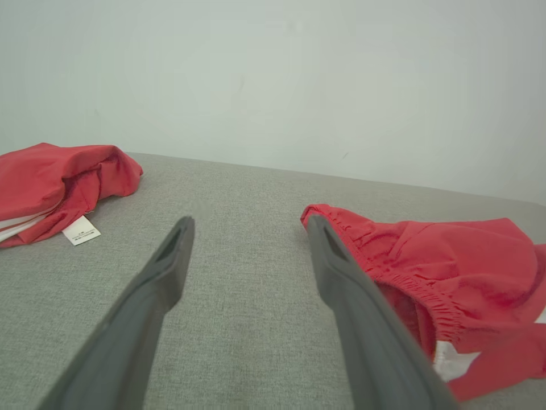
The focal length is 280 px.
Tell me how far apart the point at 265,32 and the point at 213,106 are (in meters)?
0.182

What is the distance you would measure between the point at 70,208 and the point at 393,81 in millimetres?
659

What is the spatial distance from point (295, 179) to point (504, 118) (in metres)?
0.585

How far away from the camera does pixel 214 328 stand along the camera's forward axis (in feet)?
0.679

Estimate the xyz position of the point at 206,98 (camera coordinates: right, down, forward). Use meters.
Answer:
(-0.149, -0.237, 0.610)

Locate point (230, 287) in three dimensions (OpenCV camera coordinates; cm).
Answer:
(-3.8, 7.4, 24.0)

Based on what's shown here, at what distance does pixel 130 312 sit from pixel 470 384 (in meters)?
0.240

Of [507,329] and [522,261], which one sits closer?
[507,329]

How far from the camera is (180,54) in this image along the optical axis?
56.7cm

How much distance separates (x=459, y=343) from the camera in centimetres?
18.0

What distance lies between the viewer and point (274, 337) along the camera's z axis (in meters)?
0.211

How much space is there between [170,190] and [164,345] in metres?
0.222

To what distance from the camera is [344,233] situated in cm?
27.4

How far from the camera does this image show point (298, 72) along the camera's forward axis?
0.606m

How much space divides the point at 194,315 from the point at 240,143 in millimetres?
507

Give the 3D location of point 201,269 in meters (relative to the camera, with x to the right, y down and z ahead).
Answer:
(-0.067, 0.060, 0.251)

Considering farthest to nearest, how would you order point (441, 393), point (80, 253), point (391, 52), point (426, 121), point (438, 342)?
point (426, 121) → point (391, 52) → point (80, 253) → point (438, 342) → point (441, 393)

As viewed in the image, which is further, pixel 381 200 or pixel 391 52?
pixel 391 52

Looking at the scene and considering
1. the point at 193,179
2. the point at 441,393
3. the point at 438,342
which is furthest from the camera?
the point at 193,179

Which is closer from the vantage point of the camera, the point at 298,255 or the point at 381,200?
the point at 298,255

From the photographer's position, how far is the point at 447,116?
680 mm

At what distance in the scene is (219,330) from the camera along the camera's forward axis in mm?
207

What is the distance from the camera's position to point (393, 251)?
0.882 feet
